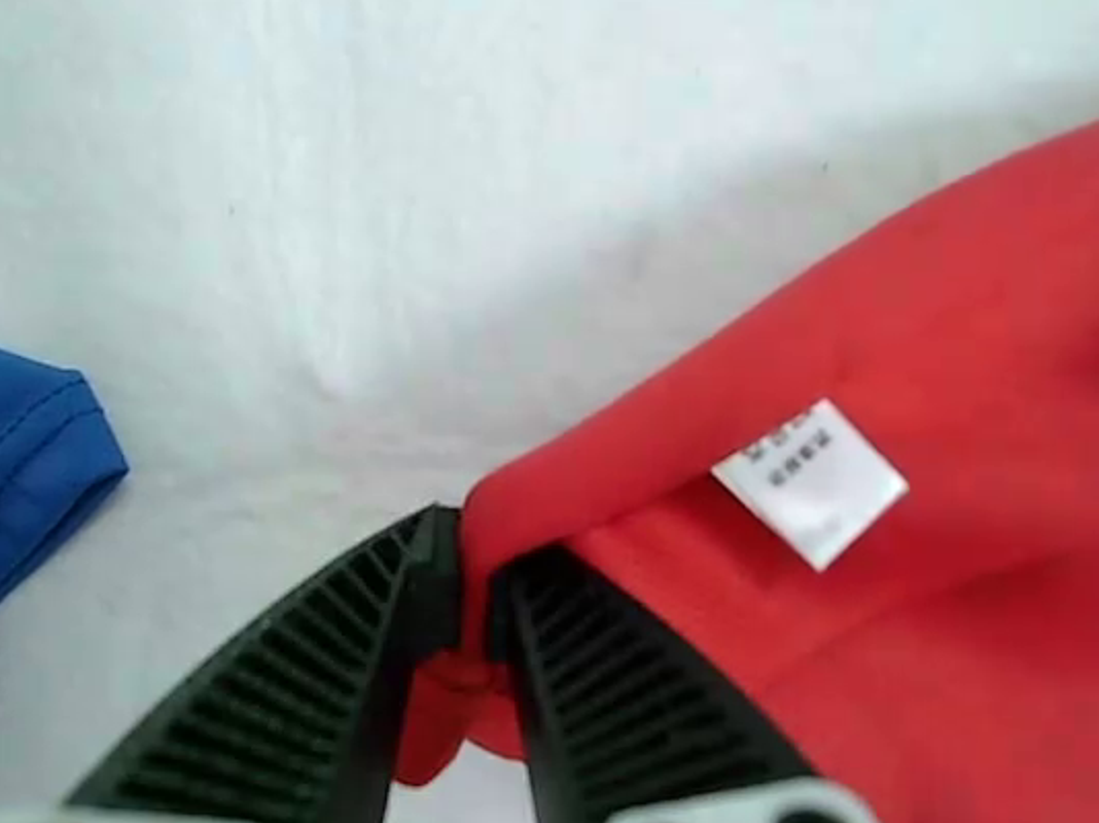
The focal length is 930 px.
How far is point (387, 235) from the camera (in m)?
0.152
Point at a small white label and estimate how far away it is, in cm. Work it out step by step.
Location: (807, 482)
Edges: (767, 434), (864, 532)
Apparent size = √((864 - 767)² + (532 - 434)²) = 138 px
True size ≈ 1.9 cm
Depth = focal length × true size / apparent size = 930 × 1.9 / 138 = 12.8 cm
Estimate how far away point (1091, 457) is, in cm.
12.6
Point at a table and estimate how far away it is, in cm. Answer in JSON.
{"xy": [476, 159], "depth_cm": 15.0}
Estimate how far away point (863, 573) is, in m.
0.134
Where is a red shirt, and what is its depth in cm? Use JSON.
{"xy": [968, 632], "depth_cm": 13.3}
